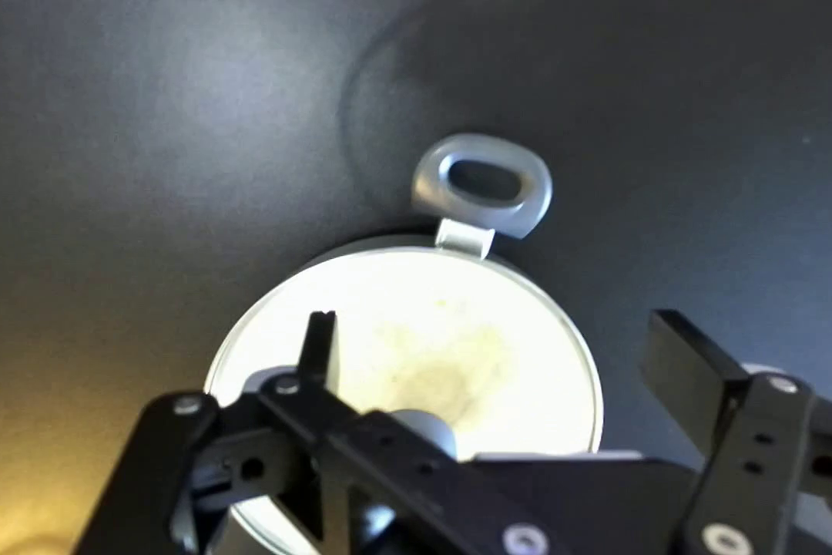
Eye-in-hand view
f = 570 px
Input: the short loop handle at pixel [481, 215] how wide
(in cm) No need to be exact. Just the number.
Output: 5
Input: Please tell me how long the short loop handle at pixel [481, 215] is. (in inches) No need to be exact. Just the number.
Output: 3
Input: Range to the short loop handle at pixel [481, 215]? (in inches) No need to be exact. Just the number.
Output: 13
